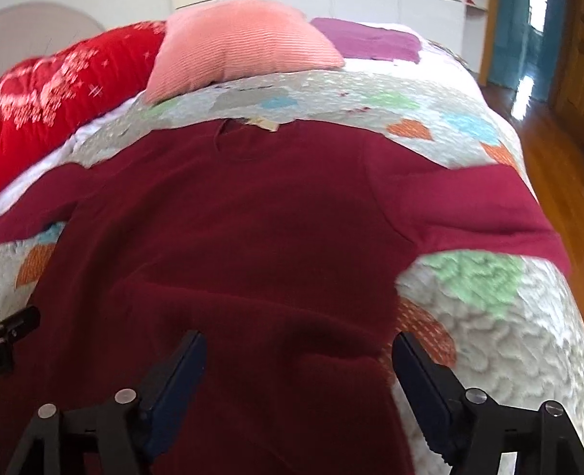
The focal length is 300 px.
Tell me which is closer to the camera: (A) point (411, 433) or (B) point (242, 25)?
(A) point (411, 433)

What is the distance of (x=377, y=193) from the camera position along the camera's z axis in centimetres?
25.4

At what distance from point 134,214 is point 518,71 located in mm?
3299

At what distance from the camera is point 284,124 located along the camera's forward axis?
1.252 feet

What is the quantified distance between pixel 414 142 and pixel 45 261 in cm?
46.2

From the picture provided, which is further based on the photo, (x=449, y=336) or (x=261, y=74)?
(x=261, y=74)

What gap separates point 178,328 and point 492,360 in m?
0.208

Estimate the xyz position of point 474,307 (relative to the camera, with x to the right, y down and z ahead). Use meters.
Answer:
(0.131, 0.049, 0.182)

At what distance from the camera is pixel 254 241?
237 millimetres

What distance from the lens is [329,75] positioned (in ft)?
1.719

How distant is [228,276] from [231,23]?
55.0cm

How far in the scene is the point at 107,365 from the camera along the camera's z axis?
6.59 inches

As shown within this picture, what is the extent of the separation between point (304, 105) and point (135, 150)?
260mm

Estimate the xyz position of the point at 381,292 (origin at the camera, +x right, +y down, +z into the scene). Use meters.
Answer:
(0.060, 0.036, 0.190)

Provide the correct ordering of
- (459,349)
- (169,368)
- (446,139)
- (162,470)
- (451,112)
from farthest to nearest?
(451,112)
(446,139)
(459,349)
(162,470)
(169,368)

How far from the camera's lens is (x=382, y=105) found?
16.09 inches

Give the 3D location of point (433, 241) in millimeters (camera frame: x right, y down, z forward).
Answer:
(105, 2, 205)

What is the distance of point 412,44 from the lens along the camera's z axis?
26.61 inches

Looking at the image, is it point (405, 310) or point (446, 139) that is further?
point (446, 139)

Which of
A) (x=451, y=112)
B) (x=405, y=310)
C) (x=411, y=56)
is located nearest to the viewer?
(x=405, y=310)

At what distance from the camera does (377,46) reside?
64.3cm

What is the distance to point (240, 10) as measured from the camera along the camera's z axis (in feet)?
1.664

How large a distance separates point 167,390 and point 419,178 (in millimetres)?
248
